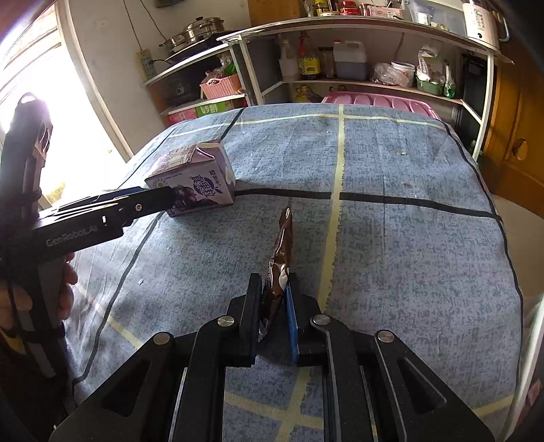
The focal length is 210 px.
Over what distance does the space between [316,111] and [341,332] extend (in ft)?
0.949

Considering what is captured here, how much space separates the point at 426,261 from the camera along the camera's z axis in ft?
0.344

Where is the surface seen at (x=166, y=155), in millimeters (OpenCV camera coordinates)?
(-95, -66, 165)

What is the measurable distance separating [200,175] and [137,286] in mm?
110

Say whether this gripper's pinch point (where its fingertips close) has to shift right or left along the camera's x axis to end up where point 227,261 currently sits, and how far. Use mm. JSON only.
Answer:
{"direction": "left", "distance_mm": 31}

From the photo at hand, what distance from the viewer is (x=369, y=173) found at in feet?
0.544

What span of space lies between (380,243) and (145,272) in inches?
7.33

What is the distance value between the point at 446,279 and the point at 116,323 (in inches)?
9.79

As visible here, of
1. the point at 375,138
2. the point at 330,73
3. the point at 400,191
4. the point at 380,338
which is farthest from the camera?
the point at 330,73

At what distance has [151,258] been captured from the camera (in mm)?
164

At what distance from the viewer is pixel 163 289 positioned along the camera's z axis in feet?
0.465

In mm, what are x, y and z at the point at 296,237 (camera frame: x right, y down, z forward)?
(18, 6, 143)

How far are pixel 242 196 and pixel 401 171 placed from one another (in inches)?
5.87

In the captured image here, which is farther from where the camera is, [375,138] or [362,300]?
[375,138]

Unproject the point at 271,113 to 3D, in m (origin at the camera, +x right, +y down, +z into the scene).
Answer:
(0.002, -0.180, 0.293)

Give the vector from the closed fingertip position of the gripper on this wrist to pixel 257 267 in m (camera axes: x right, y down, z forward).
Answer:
(-0.010, -0.011, 0.006)

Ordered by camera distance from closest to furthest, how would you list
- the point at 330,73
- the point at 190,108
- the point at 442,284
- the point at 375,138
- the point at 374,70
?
the point at 442,284
the point at 375,138
the point at 374,70
the point at 330,73
the point at 190,108

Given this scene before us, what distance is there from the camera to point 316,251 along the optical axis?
132mm

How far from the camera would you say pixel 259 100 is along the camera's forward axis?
84.2 cm

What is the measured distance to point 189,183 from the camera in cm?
16.7

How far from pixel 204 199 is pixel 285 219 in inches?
3.43

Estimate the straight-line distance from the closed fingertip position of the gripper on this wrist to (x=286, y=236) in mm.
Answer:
33

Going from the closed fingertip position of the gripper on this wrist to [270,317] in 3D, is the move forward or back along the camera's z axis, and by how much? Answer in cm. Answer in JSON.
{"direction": "back", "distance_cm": 2.7}

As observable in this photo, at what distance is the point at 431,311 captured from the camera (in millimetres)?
85

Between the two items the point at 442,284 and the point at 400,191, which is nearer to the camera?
the point at 442,284

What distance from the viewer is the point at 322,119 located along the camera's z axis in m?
0.246

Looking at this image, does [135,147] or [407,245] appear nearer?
[407,245]
